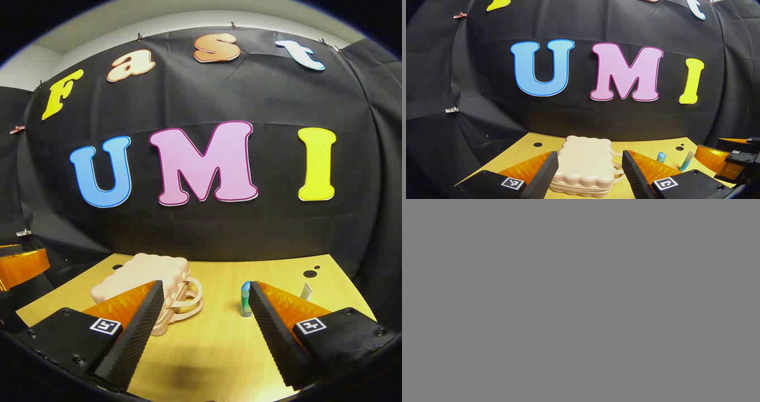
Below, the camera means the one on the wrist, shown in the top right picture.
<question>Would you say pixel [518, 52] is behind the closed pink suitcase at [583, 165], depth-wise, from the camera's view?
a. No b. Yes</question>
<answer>b.</answer>
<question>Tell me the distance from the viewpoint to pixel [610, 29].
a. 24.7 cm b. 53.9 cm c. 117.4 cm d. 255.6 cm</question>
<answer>b.</answer>
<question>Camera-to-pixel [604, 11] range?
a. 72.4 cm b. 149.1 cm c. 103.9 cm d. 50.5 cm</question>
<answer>d.</answer>
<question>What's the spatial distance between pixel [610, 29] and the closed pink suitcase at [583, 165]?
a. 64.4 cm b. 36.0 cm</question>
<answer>a.</answer>
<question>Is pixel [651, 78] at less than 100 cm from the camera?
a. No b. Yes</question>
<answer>b.</answer>
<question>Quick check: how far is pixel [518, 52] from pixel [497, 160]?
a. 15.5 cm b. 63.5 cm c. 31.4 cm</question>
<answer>b.</answer>
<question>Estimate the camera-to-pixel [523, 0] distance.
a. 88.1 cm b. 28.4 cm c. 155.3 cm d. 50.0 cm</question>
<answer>d.</answer>
